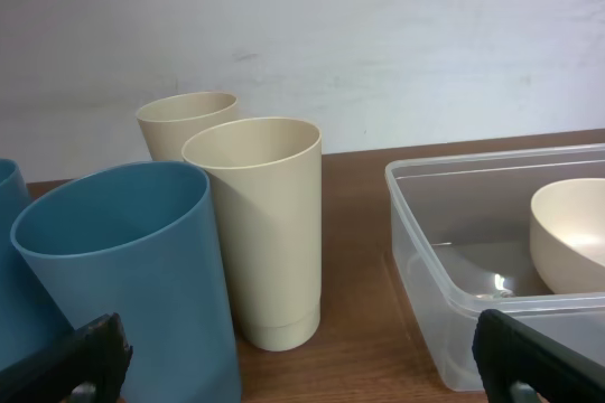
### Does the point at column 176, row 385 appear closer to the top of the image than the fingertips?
no

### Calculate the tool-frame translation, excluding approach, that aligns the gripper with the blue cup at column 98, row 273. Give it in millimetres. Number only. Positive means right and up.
[-91, -27]

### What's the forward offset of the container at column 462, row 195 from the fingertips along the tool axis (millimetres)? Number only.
258

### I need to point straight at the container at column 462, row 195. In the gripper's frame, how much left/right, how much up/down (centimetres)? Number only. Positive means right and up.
[15.6, -8.1]

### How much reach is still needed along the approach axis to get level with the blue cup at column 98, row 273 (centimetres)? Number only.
5.9

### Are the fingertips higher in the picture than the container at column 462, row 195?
no

